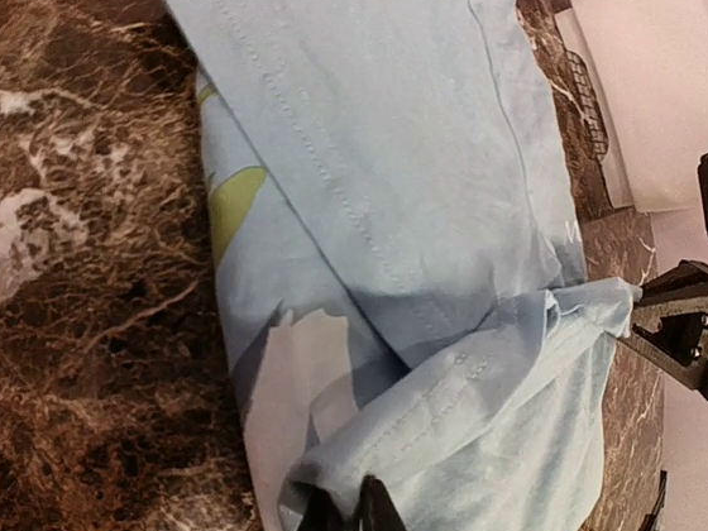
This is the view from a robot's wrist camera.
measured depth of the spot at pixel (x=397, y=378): 14 centimeters
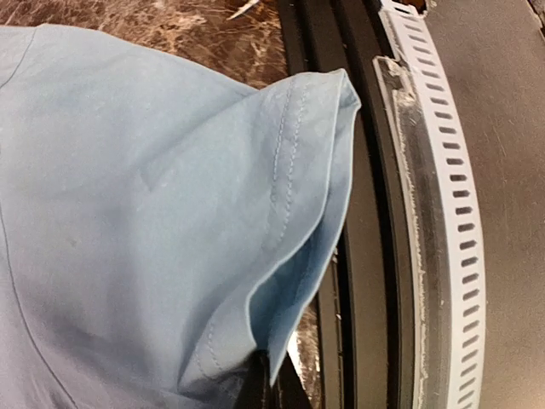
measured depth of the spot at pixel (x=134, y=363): 10 centimeters
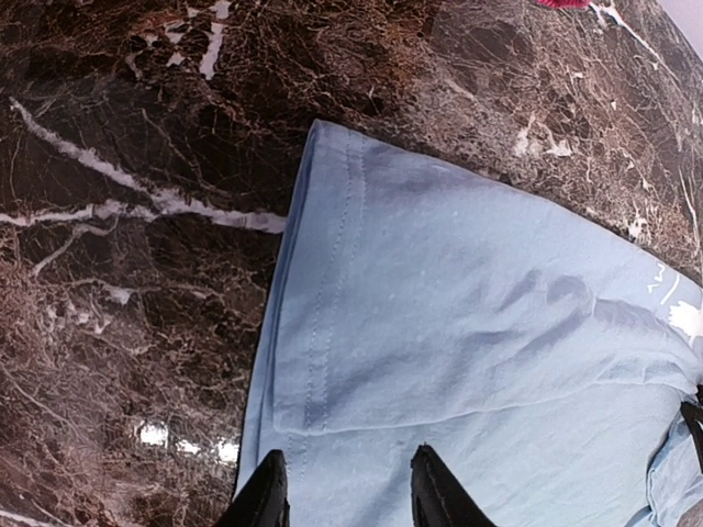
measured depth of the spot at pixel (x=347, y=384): 14 centimeters
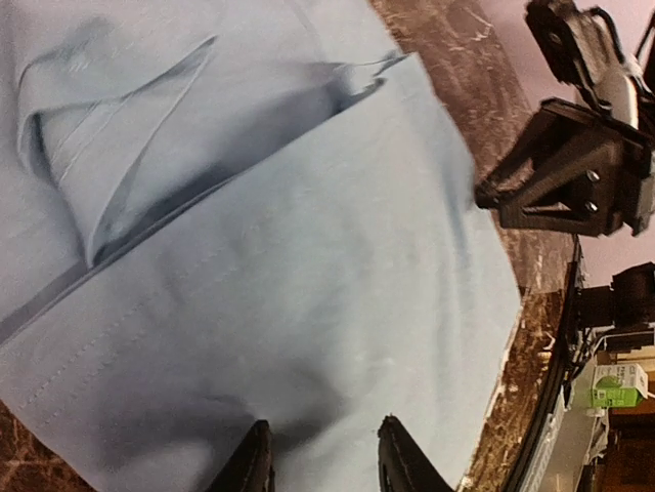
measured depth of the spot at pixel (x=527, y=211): 18 centimeters
